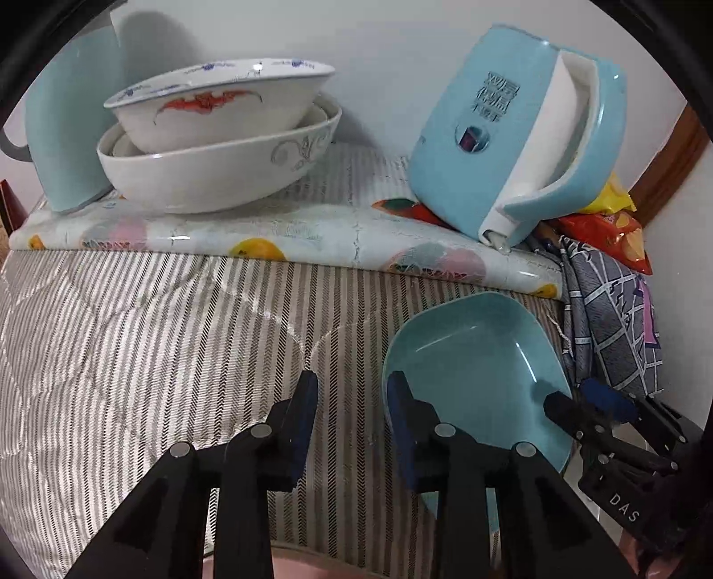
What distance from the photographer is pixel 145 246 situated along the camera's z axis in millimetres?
149

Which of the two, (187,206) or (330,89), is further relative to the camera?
(330,89)

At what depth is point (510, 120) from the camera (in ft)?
0.45

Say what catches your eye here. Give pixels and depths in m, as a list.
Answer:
- light blue square plate (481,356): 0.172 m
- bat-patterned bowl (219,111): 0.104 m
- blue electric kettle (521,147): 0.144 m
- fruit-print mat (267,232): 0.163 m
- larger swirl-patterned bowl (214,174): 0.121 m

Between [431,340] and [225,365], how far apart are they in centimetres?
12.4

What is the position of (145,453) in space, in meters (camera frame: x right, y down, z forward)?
(-0.118, 0.082, 0.106)

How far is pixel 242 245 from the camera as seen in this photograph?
0.16 metres

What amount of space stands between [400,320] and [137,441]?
0.19 metres

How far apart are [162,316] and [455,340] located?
191 mm

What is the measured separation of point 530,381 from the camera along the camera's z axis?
17.1cm

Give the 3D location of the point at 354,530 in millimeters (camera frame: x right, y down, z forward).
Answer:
(1, 121, 114)

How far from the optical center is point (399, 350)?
15.0 cm

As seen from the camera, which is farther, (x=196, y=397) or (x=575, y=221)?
(x=575, y=221)

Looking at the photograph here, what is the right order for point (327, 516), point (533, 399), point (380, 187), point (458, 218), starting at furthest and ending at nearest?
point (380, 187)
point (458, 218)
point (533, 399)
point (327, 516)

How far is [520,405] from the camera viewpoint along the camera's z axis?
16.3cm

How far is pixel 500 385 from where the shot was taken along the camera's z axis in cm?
16.7

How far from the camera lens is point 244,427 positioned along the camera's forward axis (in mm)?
131

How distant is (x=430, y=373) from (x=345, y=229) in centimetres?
10.6
